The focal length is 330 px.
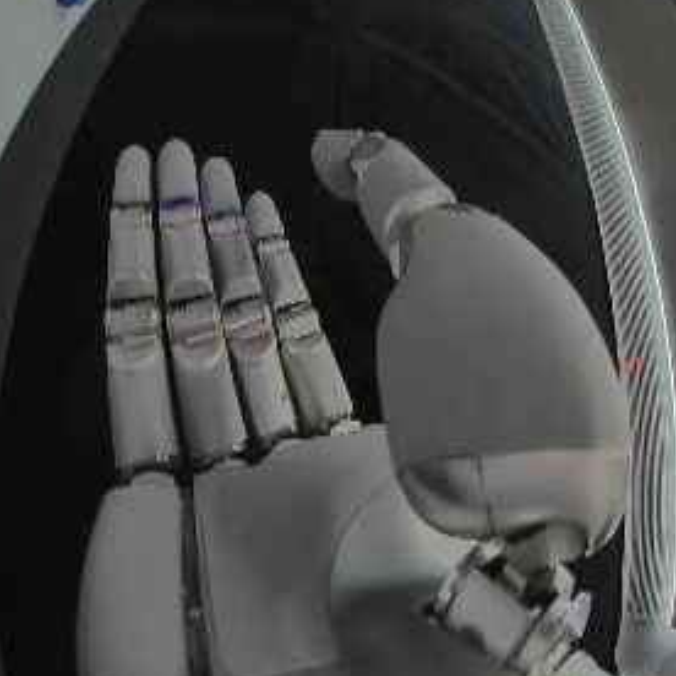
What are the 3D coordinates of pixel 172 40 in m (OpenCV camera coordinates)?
(-0.378, -0.493, 0.538)

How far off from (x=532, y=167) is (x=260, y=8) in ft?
3.536

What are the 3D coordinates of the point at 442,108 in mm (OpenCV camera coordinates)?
(324, -560, 873)

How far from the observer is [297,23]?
0.676 m

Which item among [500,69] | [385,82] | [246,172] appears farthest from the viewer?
[500,69]

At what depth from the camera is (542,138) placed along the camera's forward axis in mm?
1130

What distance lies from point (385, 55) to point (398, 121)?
19.2cm

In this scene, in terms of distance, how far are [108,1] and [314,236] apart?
501 millimetres

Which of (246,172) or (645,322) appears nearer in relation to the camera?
(246,172)

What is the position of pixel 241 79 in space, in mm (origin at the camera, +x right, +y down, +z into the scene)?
(-224, -442, 607)

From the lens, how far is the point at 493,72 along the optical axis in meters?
1.033

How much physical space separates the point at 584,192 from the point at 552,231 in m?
0.462

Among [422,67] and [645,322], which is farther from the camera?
[645,322]

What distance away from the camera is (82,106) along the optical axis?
0.251 meters

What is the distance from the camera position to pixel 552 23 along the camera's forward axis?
4.407 feet

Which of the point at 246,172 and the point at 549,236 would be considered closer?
the point at 246,172

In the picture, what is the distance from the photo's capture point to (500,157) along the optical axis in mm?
980

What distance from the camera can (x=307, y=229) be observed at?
2.156ft

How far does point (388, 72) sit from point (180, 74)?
0.570 m

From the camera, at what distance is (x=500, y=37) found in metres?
1.106

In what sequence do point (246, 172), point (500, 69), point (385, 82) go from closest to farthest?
point (246, 172), point (385, 82), point (500, 69)

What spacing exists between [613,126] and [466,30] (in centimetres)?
112.1

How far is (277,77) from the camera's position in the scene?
2.123 ft
